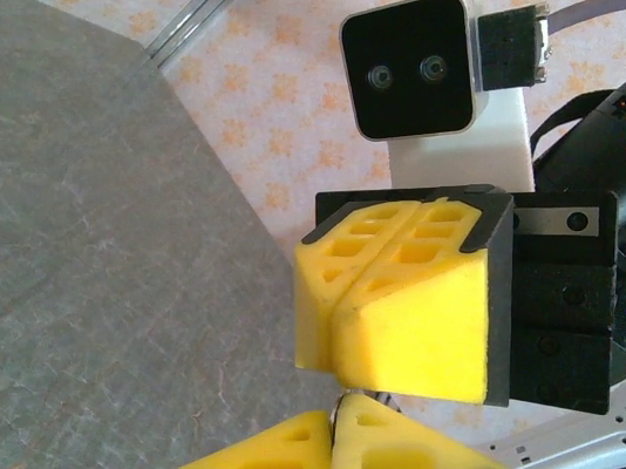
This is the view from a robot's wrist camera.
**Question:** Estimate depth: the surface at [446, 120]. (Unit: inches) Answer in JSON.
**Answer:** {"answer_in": 6.0}

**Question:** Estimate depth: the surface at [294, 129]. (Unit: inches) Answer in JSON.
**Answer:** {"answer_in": 31.7}

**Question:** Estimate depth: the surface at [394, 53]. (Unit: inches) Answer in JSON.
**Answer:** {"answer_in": 6.0}

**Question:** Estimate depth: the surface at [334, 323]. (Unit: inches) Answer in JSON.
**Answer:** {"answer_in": 3.5}

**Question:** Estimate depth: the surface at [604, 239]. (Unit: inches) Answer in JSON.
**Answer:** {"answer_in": 5.4}

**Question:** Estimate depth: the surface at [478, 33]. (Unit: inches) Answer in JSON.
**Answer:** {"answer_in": 5.6}

